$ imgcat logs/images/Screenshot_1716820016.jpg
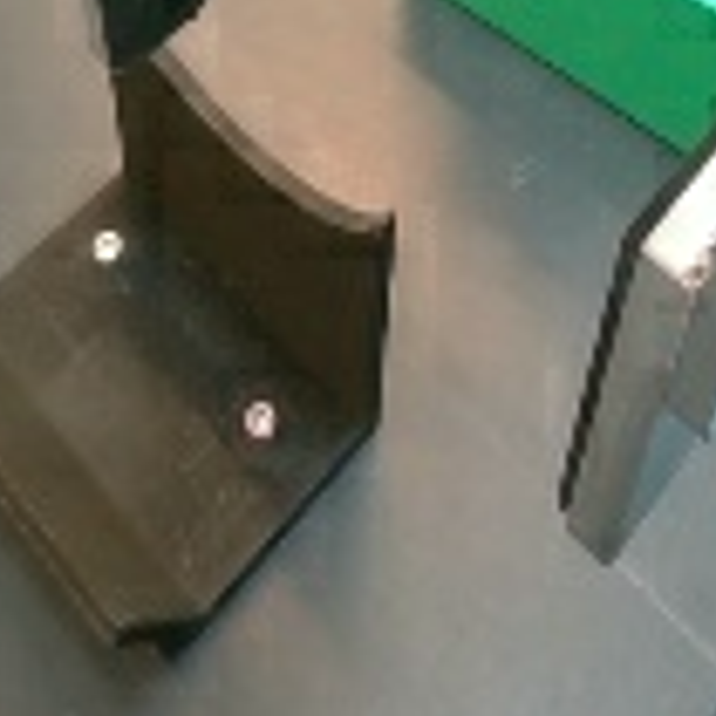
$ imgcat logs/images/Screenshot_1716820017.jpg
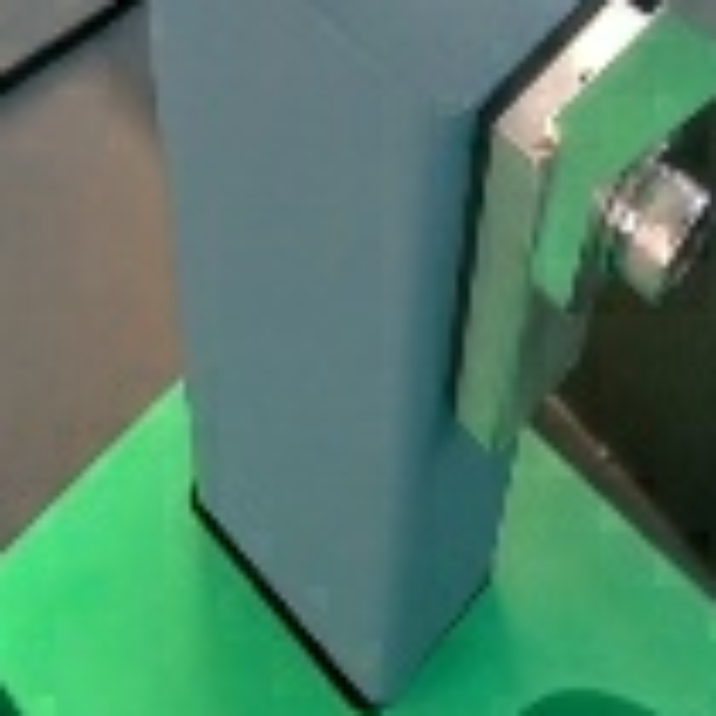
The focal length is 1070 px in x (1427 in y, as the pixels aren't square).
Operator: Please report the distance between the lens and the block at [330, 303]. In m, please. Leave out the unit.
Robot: 0.13
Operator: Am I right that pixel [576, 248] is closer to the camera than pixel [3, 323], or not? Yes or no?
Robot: Yes
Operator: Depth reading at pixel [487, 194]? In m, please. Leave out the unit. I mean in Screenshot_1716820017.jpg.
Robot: 0.11
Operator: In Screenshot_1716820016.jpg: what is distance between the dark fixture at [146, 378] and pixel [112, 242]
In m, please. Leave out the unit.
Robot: 0.04
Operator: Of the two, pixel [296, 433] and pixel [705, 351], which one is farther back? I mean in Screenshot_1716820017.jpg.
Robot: pixel [705, 351]
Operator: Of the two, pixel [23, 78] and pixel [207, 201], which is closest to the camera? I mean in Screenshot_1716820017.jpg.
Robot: pixel [207, 201]
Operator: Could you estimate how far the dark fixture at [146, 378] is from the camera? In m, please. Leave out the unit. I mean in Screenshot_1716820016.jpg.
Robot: 0.34
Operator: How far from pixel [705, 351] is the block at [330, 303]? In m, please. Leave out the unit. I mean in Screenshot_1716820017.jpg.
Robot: 0.13
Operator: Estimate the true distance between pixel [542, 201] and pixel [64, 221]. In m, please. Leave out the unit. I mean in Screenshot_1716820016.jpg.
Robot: 0.17
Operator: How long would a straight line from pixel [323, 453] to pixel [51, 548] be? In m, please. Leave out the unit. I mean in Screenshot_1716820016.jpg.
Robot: 0.09
